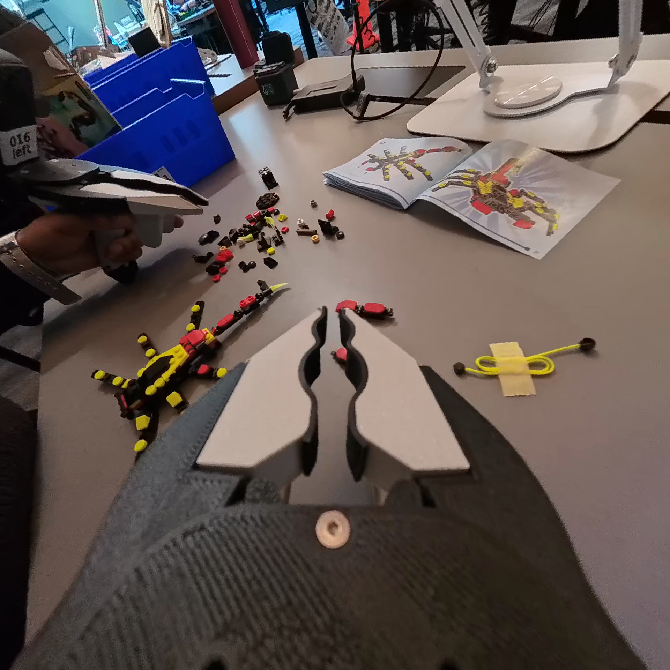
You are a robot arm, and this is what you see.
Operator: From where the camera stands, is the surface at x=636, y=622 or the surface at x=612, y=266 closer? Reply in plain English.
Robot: The surface at x=636, y=622 is closest.
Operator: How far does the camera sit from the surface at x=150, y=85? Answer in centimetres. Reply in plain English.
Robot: 63.9 cm, roughly.
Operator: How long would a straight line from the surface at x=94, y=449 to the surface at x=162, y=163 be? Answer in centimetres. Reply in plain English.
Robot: Around 42.6 cm, point to point.
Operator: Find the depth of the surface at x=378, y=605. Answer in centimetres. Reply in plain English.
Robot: I'd estimate 4.2 cm.
